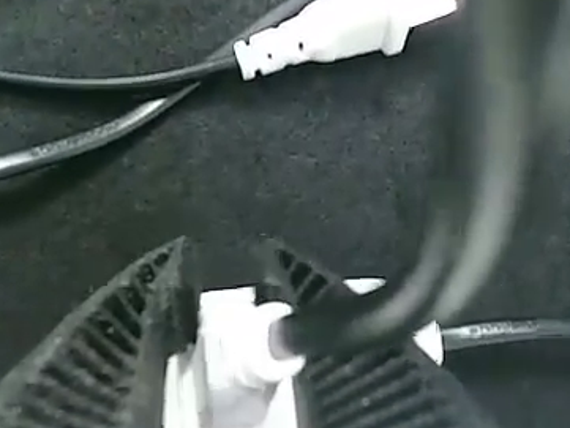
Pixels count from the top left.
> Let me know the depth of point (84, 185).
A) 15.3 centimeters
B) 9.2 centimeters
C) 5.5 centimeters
A) 15.3 centimeters
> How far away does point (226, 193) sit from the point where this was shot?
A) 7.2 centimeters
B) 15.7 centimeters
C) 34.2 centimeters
B) 15.7 centimeters
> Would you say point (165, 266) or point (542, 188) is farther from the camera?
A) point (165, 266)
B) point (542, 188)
B) point (542, 188)
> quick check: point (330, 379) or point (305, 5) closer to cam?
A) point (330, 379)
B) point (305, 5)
A) point (330, 379)
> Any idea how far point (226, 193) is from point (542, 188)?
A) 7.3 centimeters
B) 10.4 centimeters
A) 7.3 centimeters
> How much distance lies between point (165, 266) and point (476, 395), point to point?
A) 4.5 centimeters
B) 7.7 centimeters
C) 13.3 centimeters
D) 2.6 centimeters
B) 7.7 centimeters
